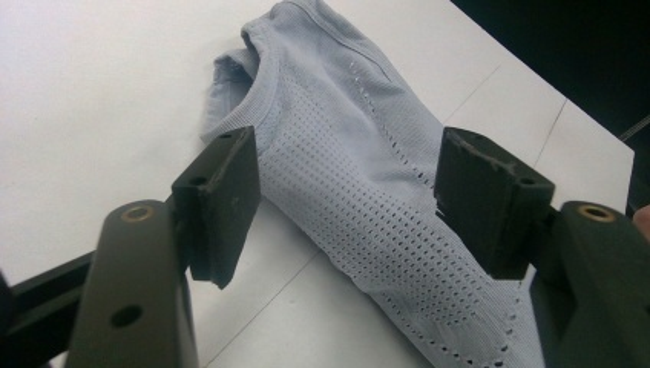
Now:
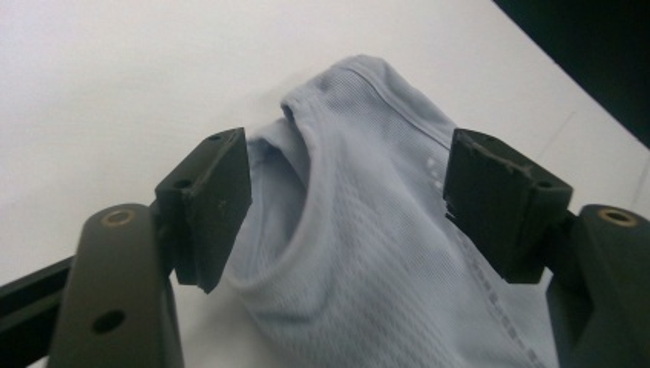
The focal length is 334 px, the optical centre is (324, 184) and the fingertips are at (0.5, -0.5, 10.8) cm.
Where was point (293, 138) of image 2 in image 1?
[252, 57]
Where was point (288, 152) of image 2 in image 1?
[248, 67]
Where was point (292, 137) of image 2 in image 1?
[251, 56]
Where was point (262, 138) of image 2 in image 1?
[228, 56]
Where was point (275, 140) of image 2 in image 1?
[238, 58]
